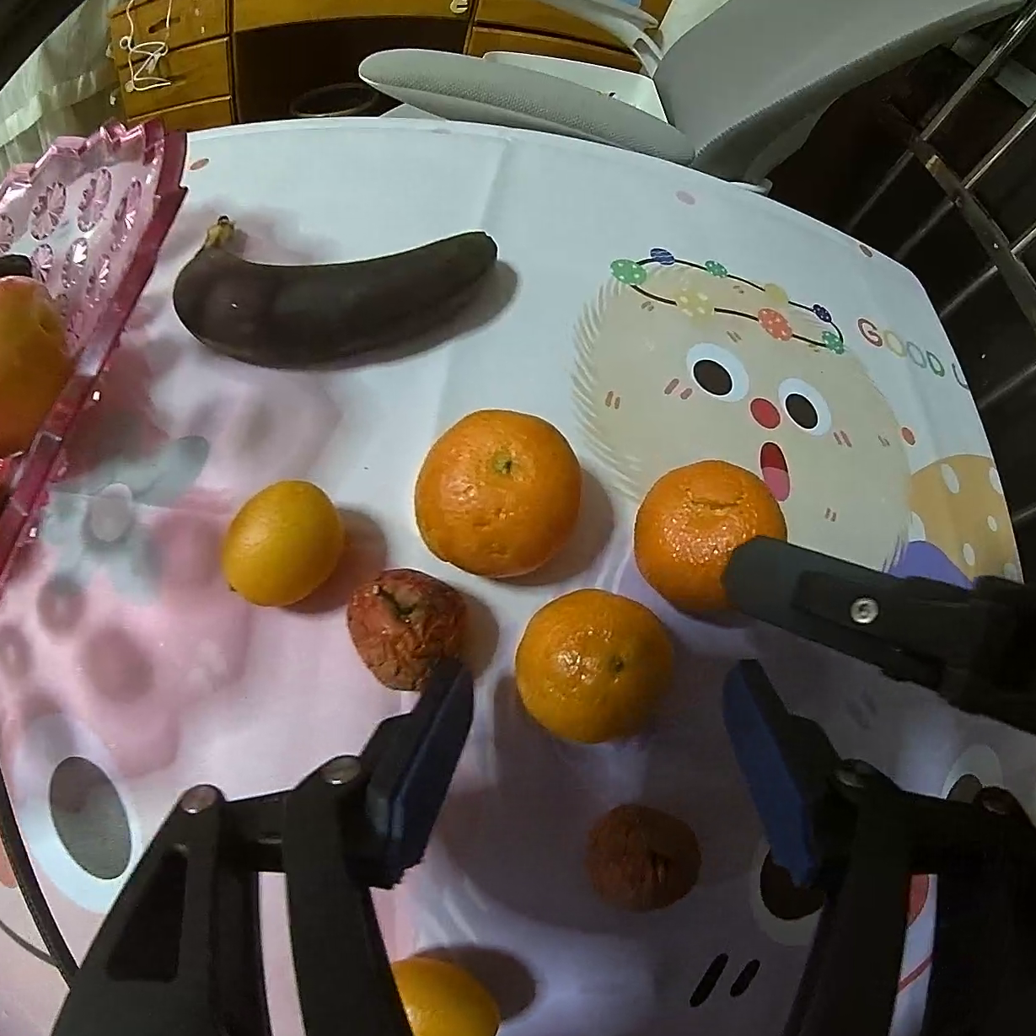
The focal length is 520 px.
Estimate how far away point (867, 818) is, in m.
0.062
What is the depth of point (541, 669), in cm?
12.3
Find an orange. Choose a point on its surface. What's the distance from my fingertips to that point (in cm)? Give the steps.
Where the fingertips would meet: pixel (591, 675), depth ≈ 13.1 cm
Orange: pixel (700, 510), depth ≈ 14.0 cm
Forward = object depth - fingertip depth = 14.0 - 13.1 = 0.9 cm
Right of the fingertips ≈ 3.0 cm
Down from the fingertips ≈ -4.3 cm
Total distance = sqrt(forward^2 + right^2 + down^2) = sqrt(0.9^2 + 3.0^2 + (-4.3)^2) = 5.3 cm
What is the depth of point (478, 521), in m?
0.127
